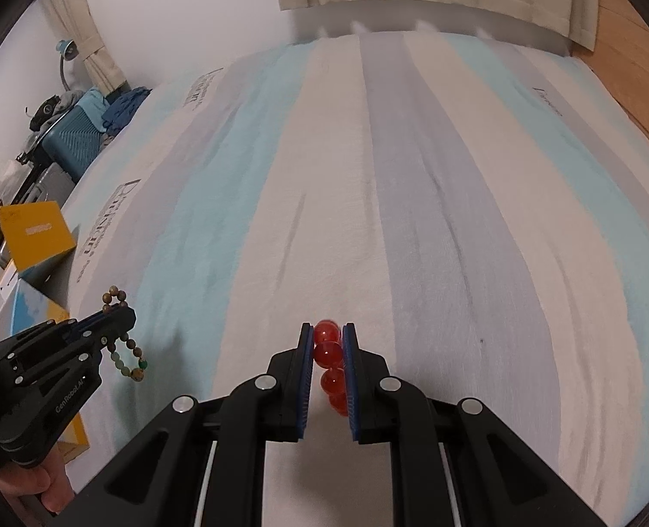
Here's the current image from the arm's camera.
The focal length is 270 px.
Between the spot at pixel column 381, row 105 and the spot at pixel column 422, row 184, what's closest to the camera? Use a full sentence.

In this photo, of the spot at pixel column 381, row 105 and the spot at pixel column 422, row 184, the one closer to the camera is the spot at pixel column 422, row 184.

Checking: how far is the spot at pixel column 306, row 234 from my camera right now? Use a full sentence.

The distance between the camera and the spot at pixel column 306, row 234 comes out to 273 millimeters.

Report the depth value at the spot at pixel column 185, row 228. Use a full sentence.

Measured from the camera, the spot at pixel column 185, row 228 is 321 millimeters away.

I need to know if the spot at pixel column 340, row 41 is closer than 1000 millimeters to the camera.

yes

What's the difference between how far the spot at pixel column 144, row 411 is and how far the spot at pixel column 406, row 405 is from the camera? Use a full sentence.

Depth-wise, the spot at pixel column 144, row 411 exceeds the spot at pixel column 406, row 405 by 130 millimeters.

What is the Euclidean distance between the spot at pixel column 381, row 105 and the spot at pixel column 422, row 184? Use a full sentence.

The spot at pixel column 422, row 184 lies at a distance from the spot at pixel column 381, row 105 of about 234 millimeters.

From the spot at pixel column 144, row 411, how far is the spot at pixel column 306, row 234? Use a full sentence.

The 3D distance between the spot at pixel column 144, row 411 and the spot at pixel column 306, row 234 comes to 256 millimeters.

